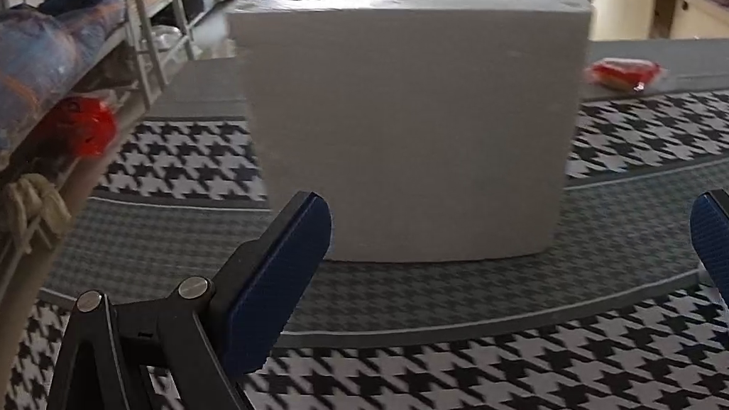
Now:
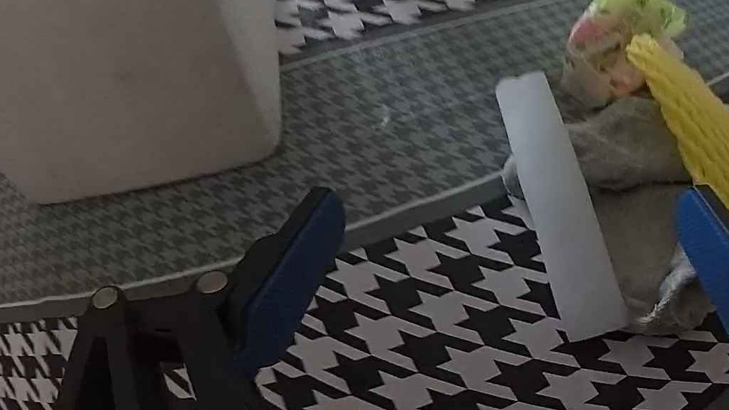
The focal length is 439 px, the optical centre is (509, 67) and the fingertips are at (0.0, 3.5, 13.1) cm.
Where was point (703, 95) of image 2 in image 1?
out of view
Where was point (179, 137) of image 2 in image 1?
[491, 231]
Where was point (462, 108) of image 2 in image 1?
[666, 232]
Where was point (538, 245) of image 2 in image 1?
[718, 312]
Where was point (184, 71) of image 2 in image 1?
[527, 189]
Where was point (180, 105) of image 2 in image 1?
[509, 210]
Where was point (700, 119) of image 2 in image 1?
out of view
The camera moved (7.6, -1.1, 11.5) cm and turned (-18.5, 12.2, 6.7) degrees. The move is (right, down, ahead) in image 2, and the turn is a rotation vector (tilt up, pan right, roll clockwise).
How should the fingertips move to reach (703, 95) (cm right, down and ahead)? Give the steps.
Match in image 1: out of view, so can't triangulate
Estimated depth ≈ 17.8 cm
Right of the camera ≈ 8.5 cm
Down from the camera ≈ 1.2 cm
Offset = (right, down, depth) - fingertips = (8.5, 1.2, 17.8) - (0.0, 3.5, 13.1) = (8.5, -2.3, 4.7) cm
Between the fingers? no
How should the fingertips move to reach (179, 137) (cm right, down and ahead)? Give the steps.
Match in image 1: (491, 231)
Lens distortion: too large to triangulate
Estimated depth ≈ 13.8 cm
Right of the camera ≈ -13.3 cm
Down from the camera ≈ 2.8 cm
Offset = (right, down, depth) - fingertips = (-13.3, 2.8, 13.8) - (0.0, 3.5, 13.1) = (-13.3, -0.7, 0.7) cm
Between the fingers? no
